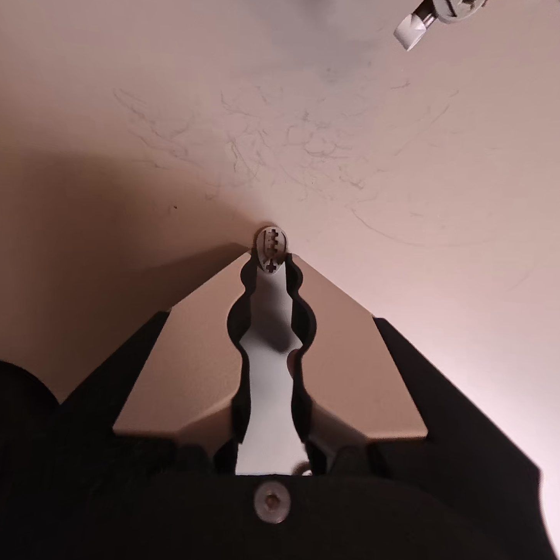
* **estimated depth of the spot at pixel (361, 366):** 7.8 centimeters.
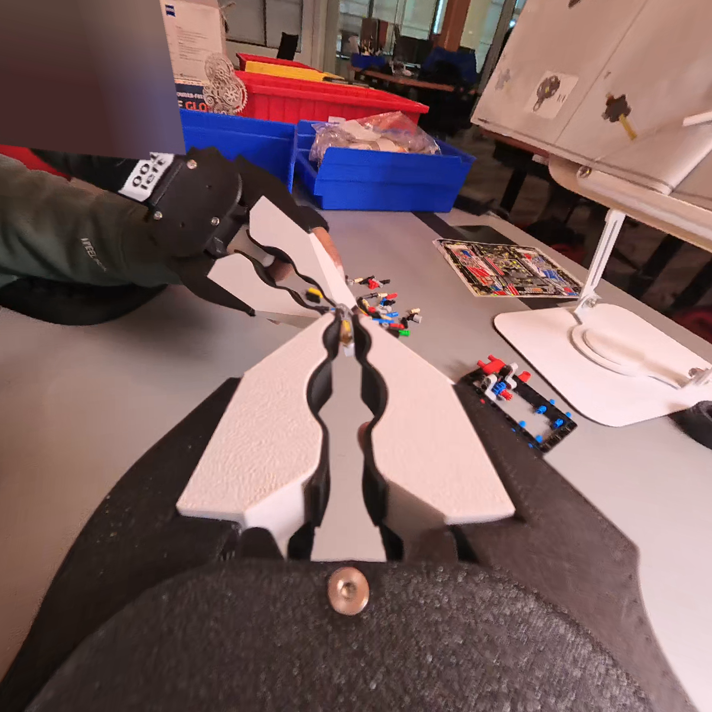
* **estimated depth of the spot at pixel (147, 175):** 20.6 centimeters.
